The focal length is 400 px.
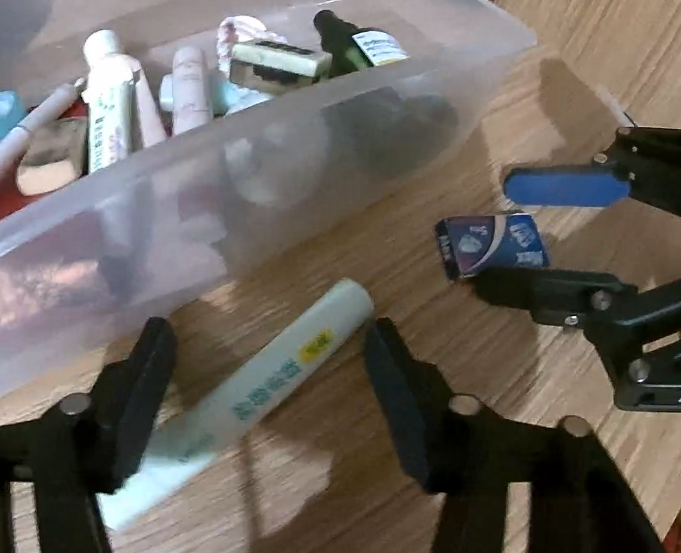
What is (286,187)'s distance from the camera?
0.102 metres

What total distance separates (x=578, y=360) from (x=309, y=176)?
0.137 m

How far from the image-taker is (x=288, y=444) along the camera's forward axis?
0.116 m

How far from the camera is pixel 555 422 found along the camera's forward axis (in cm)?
13.5

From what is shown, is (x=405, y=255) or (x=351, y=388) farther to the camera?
(x=405, y=255)

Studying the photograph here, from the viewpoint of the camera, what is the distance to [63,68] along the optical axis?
0.490 ft

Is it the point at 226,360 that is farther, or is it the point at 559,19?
the point at 559,19

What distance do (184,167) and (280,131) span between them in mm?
22

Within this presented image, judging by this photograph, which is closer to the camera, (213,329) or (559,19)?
(213,329)

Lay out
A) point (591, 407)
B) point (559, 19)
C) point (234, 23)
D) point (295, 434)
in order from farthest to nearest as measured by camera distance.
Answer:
point (559, 19) > point (234, 23) > point (591, 407) > point (295, 434)

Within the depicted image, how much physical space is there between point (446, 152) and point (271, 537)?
16.2 centimetres

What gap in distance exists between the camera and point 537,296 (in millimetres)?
129

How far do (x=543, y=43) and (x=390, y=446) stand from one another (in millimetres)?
340

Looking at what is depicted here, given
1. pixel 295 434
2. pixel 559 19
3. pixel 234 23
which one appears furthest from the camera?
pixel 559 19

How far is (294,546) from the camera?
0.334 ft

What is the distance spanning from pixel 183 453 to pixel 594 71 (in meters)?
0.380

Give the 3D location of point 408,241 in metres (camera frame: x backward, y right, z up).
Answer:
(-0.157, 0.027, 0.013)

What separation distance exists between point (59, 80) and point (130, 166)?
0.165 m

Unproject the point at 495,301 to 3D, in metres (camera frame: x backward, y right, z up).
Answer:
(-0.146, 0.060, -0.011)

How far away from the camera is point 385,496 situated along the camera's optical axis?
0.114 meters

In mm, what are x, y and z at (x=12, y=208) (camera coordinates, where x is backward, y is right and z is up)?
(-101, -111, 20)

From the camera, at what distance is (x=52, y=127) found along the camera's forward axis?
11.9cm

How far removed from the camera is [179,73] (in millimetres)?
131
